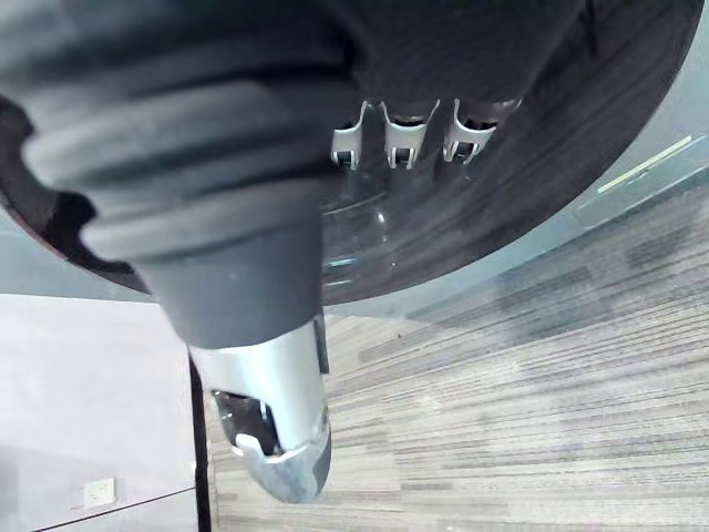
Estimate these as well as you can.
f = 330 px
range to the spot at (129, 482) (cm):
110.1
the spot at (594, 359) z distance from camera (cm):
47.4
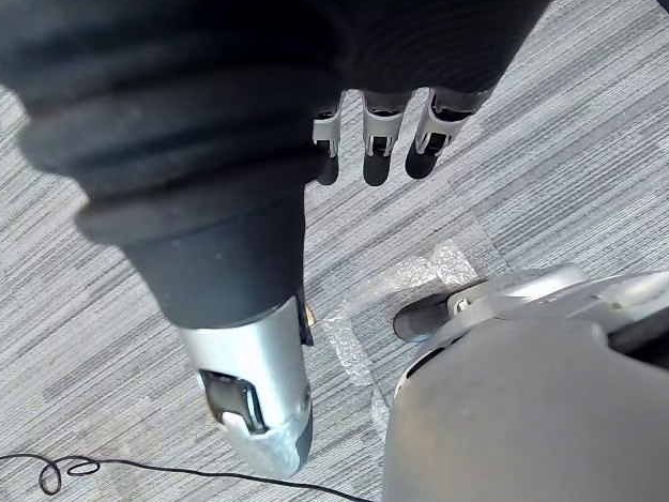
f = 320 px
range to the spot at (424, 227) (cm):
60.1
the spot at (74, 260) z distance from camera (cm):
70.0
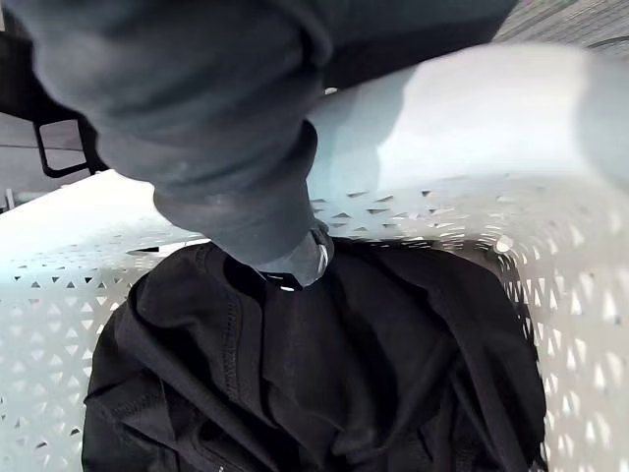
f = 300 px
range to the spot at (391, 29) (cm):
5.4
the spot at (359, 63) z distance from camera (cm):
6.0
